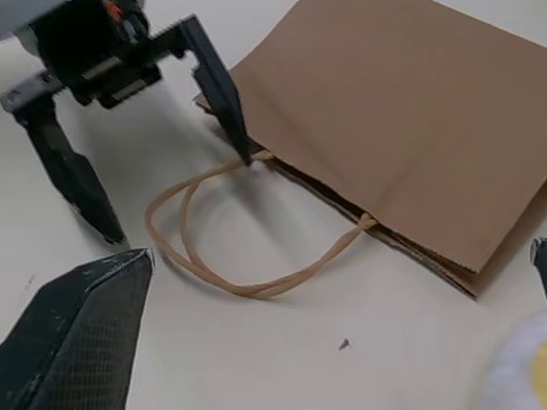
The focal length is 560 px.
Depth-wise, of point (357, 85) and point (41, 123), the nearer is point (41, 123).
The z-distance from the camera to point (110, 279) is 8.2 cm.
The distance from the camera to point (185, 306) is 27.6 cm.
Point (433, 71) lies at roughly 34.3 cm from the camera.
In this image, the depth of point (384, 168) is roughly 31.6 cm.
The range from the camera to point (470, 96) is 33.0 cm.
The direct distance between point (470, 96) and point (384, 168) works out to 7.2 cm.
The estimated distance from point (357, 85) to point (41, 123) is 18.5 cm.
